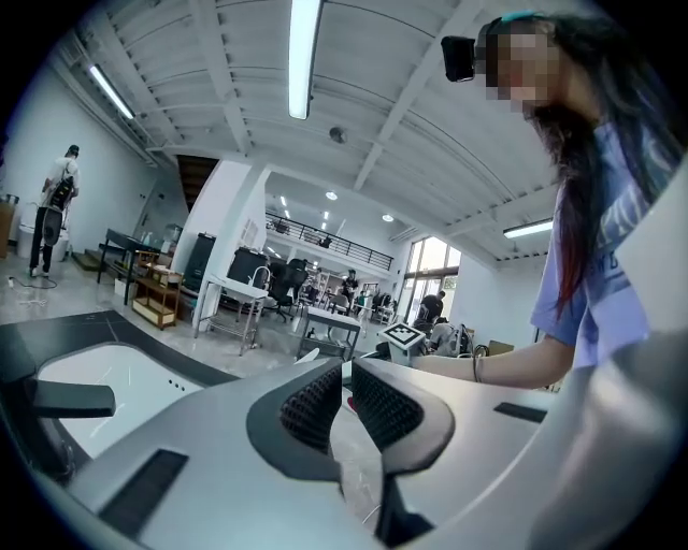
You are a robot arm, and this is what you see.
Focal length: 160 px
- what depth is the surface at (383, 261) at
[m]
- 5.11 m
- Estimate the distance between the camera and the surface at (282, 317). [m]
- 2.97 m
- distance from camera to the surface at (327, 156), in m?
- 2.06 m
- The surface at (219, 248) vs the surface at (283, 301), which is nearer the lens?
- the surface at (219, 248)
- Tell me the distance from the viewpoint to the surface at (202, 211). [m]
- 2.11 m
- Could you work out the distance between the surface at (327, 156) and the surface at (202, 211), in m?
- 2.26 m
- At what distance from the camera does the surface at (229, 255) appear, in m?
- 2.03 m
